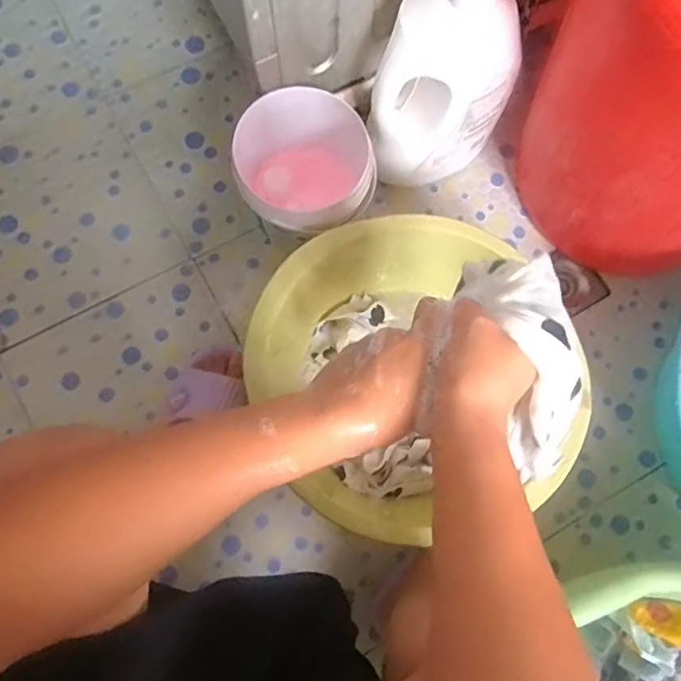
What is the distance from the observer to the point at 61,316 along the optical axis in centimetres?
83.3

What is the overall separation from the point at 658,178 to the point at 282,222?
1.421 feet

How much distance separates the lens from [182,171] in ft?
2.900

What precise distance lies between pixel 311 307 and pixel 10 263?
45.7cm

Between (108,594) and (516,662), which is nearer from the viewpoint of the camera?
(516,662)

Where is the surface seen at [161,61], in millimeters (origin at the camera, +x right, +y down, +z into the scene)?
(-282, -440, 922)

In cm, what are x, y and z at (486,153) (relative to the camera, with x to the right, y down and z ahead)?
(23.2, -29.6, 89.9)

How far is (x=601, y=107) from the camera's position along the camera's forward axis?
59.9 cm

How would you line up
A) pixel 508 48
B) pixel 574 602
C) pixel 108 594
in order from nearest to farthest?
pixel 108 594 → pixel 574 602 → pixel 508 48

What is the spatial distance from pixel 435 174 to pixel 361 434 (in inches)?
23.60

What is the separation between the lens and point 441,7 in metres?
0.630

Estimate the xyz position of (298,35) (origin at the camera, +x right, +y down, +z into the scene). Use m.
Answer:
(-0.047, -0.351, 0.668)

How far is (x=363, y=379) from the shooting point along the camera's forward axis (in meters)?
0.359

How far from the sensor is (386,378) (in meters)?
0.358

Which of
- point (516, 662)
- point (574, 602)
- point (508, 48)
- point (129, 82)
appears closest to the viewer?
point (516, 662)

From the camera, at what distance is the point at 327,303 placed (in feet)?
2.566

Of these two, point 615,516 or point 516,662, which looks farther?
point 615,516

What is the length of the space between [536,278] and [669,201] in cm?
34.9

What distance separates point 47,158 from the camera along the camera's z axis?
895 mm

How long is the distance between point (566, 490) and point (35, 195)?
0.893 meters

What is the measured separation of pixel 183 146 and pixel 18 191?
0.257 m

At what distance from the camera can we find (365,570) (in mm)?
764
